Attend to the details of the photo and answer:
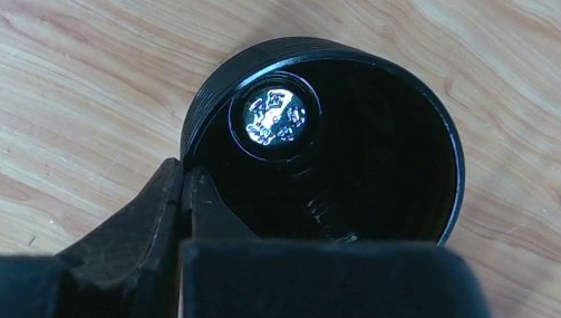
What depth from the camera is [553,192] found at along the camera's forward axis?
35.4cm

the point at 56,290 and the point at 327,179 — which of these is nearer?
the point at 56,290

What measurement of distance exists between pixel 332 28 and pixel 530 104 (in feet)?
0.461

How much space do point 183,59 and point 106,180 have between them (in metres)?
0.084

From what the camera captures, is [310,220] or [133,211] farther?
[310,220]

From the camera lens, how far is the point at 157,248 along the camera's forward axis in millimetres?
81

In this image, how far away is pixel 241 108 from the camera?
0.220 meters

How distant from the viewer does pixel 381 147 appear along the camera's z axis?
0.640 feet

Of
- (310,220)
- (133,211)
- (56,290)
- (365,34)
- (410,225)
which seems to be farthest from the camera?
(365,34)

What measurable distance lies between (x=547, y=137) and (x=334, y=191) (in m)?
0.197

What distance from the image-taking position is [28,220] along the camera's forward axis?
269 mm

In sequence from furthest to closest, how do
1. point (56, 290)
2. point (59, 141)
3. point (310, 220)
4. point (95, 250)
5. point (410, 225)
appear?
point (59, 141), point (310, 220), point (410, 225), point (95, 250), point (56, 290)

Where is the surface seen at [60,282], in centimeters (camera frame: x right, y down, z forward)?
(-1.8, 1.0, 3.7)

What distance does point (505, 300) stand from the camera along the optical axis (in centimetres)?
37.6

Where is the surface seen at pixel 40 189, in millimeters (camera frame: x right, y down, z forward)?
(-140, 18, 264)

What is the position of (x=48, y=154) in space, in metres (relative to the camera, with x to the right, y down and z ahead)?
(-0.132, -0.002, 0.258)

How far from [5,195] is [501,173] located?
0.311m

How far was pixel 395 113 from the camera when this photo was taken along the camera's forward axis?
0.598ft

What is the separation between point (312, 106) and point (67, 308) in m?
0.192

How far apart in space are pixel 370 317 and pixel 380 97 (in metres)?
0.158

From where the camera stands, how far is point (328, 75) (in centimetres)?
20.6

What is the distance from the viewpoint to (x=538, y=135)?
0.335 metres
